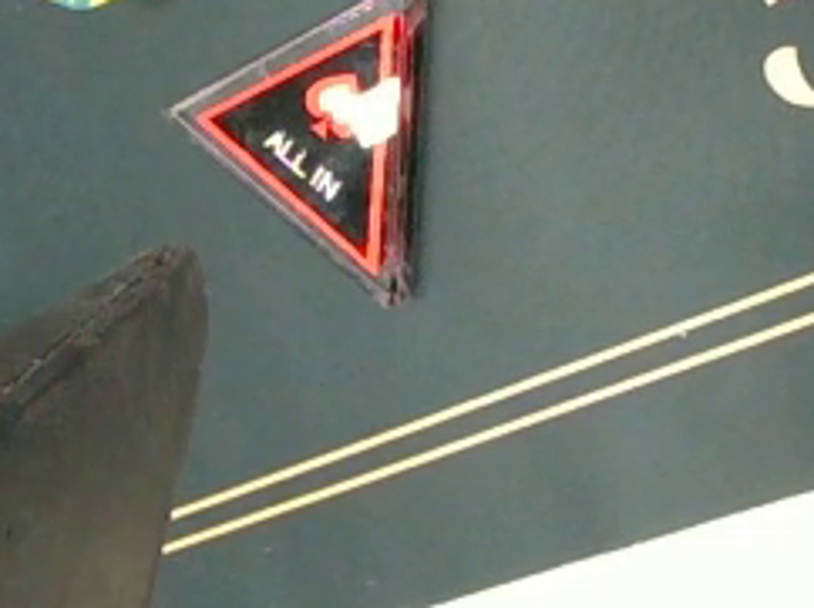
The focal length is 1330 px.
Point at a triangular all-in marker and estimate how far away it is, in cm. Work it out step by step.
Pixel: (311, 125)
Edge pixels: (295, 41), (413, 256)
Apparent span = √((413 - 295)² + (256 - 41)²) = 245 px
Real span ≈ 5.4 cm
Depth = focal length · real span / apparent span = 1330 · 5.4 / 245 = 29.3 cm
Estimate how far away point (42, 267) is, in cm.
33.3
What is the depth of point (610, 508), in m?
0.282
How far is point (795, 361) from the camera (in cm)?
26.3
